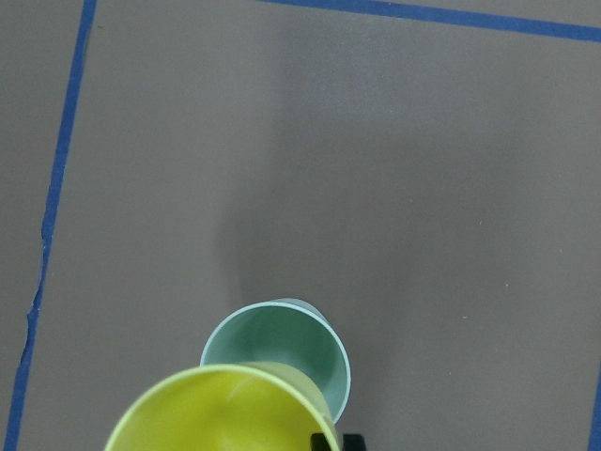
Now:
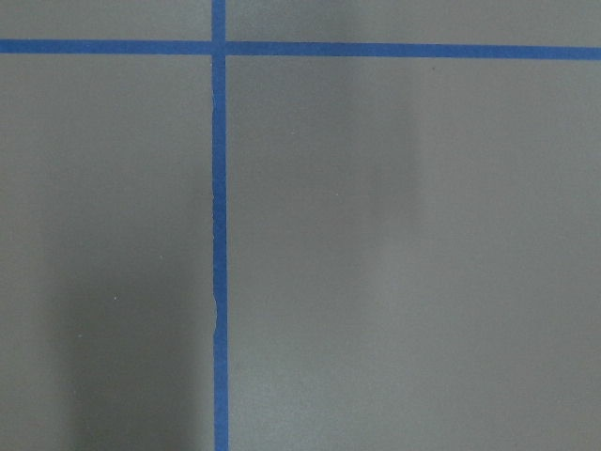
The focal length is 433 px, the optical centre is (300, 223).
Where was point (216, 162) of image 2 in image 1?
out of view
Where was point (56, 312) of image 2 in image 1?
[443, 286]
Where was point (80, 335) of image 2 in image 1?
[462, 314]
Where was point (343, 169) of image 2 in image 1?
out of view
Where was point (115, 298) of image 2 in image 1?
[504, 283]
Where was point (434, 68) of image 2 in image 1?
out of view
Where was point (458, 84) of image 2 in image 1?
out of view
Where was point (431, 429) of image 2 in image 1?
out of view
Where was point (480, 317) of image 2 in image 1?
out of view
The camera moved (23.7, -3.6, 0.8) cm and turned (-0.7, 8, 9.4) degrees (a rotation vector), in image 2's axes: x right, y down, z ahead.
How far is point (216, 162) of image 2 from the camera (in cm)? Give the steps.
In image 1: out of view, so can't triangulate
Depth ~ 31.9 cm
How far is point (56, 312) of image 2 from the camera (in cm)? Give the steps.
In image 1: (443, 286)
Lens distortion: small
With the camera's turn undone = (443, 286) rotated by (0.7, -8, -9.4) degrees = (386, 260)
Shift in x = 386 - 56 = 330 px
Pixels from centre = 386 - 300 = 86 px
Depth = (focal length * move right - pixels from centre * move ahead) / shift = (433 * 23.7 - 86 * 0.8) / 330 = (10262.1 - 68.8) / 330 = 10193.3 / 330 = 30.9 cm
